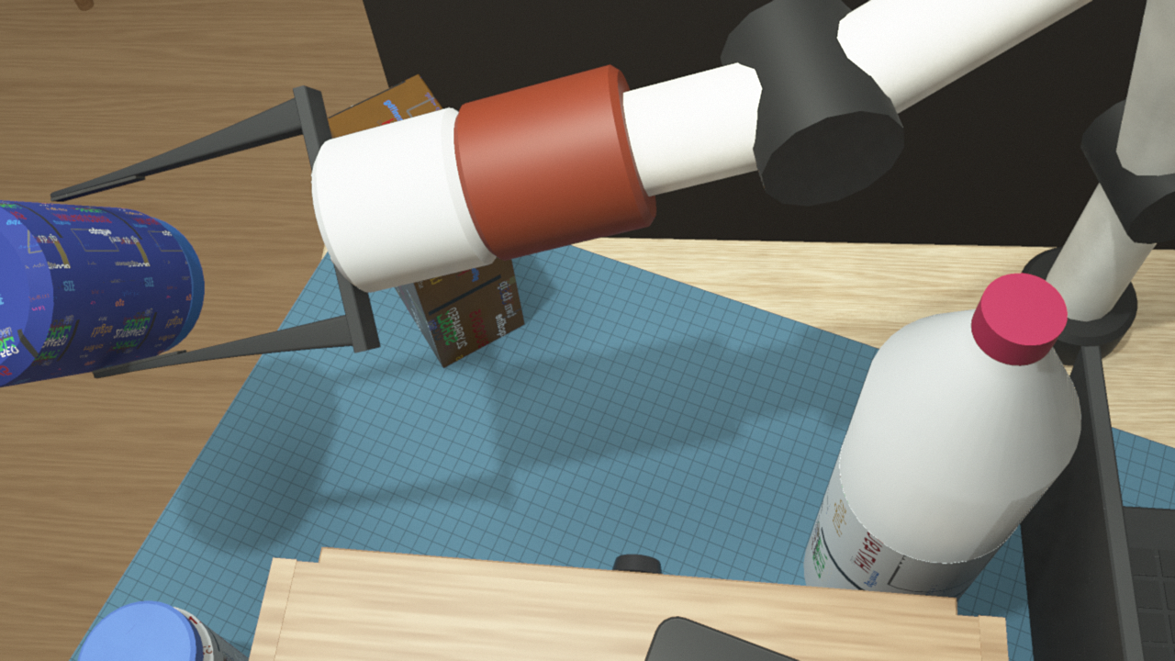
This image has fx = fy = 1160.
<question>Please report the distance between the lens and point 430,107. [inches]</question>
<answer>26.4</answer>
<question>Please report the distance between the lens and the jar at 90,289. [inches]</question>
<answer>18.7</answer>
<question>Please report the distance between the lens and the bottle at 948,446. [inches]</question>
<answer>17.8</answer>
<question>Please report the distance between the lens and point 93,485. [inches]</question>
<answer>63.5</answer>
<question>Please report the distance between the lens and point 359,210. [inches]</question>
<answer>17.9</answer>
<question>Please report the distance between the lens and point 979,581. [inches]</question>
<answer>26.8</answer>
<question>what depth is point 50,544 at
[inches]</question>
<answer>61.9</answer>
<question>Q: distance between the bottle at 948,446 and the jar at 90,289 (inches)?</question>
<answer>13.9</answer>
